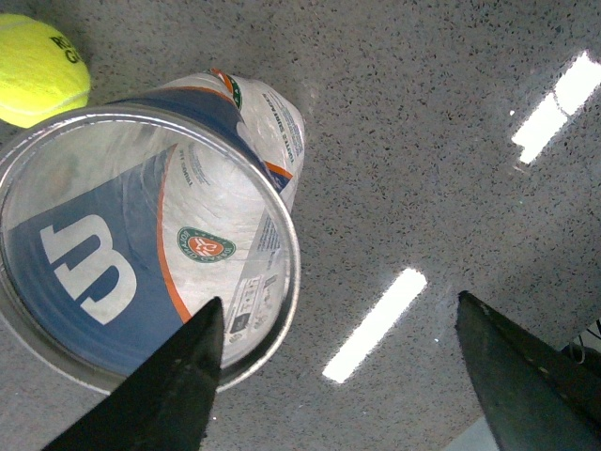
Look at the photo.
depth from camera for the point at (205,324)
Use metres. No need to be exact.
Around 0.09m.
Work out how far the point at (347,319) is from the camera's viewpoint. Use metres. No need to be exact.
Around 0.34m.
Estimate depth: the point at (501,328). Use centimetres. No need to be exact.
Around 8cm.
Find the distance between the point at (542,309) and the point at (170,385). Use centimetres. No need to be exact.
Around 35cm.
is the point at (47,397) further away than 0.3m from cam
Yes.
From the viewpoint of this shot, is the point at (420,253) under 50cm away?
Yes.
